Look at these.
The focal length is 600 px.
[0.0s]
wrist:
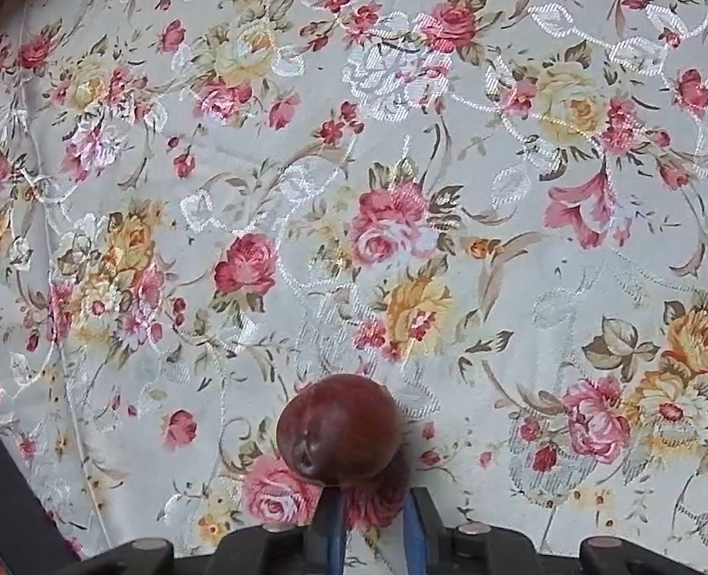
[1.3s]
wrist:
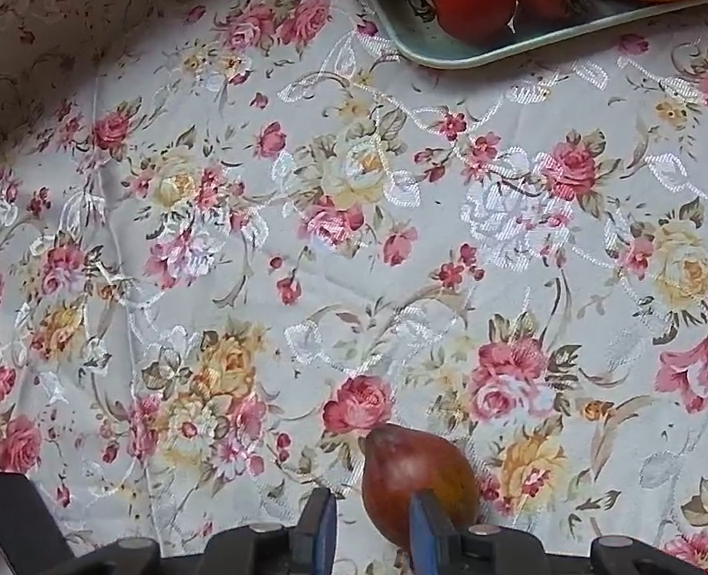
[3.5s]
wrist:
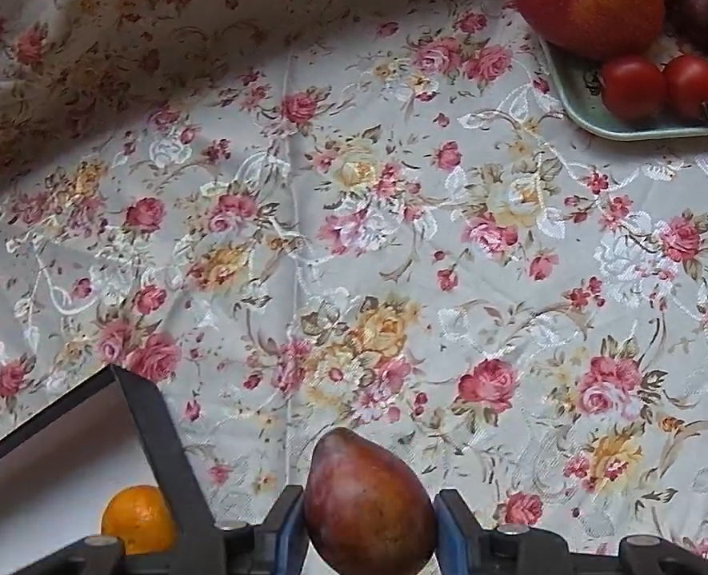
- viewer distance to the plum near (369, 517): 113mm
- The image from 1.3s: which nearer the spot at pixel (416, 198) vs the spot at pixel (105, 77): the spot at pixel (416, 198)
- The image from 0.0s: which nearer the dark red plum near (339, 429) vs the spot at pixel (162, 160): the dark red plum near (339, 429)
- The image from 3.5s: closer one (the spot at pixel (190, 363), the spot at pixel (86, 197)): the spot at pixel (190, 363)
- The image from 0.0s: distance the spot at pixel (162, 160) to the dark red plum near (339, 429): 141mm
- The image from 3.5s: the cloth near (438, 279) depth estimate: 261mm
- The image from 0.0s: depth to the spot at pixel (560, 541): 161mm
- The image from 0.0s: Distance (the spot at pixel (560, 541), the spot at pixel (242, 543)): 115mm
